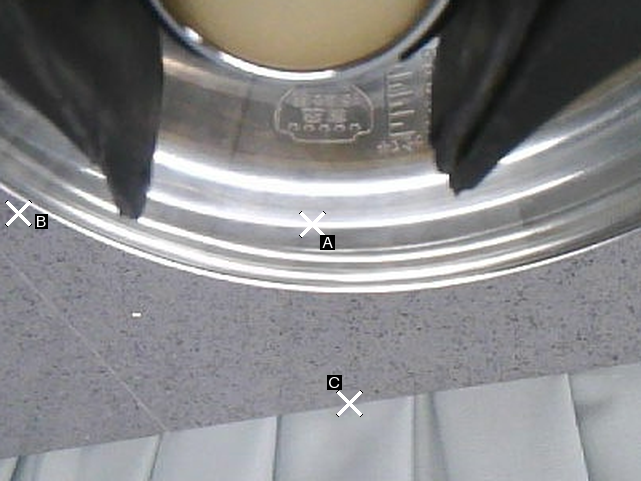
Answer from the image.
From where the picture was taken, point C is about 51 cm away.
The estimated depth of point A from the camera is 21 cm.
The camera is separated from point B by 40 cm.
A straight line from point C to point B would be 24 cm long.
